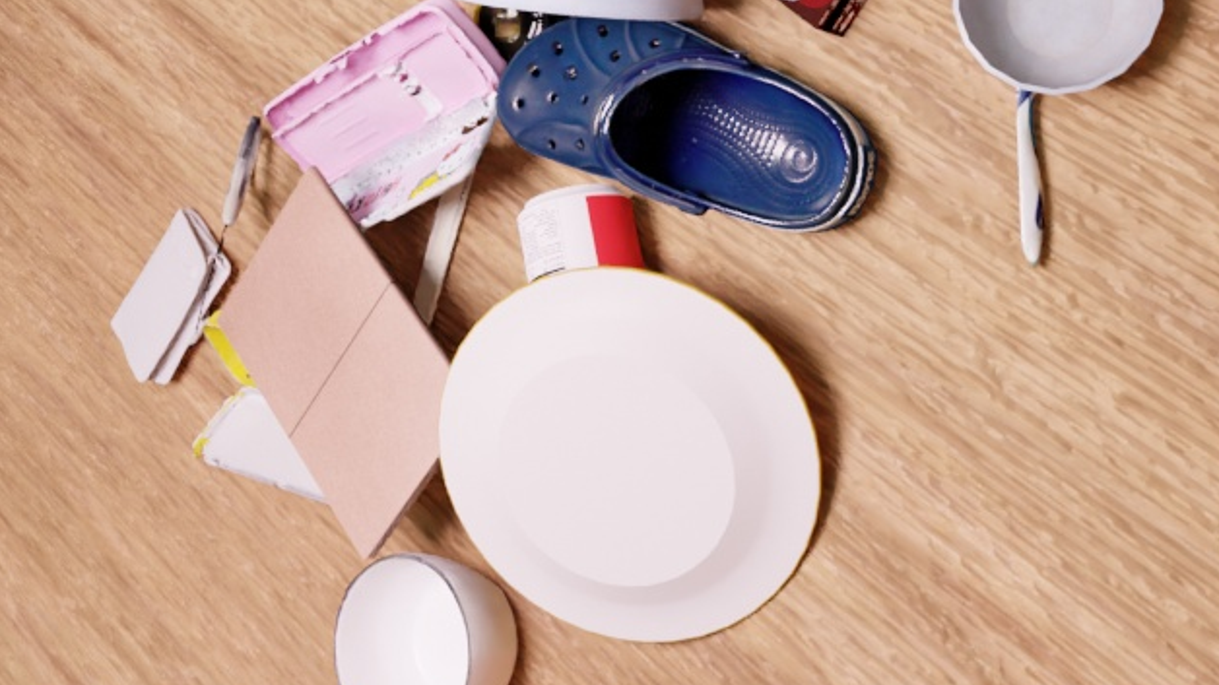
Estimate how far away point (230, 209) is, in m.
1.237
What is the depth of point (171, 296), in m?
1.302
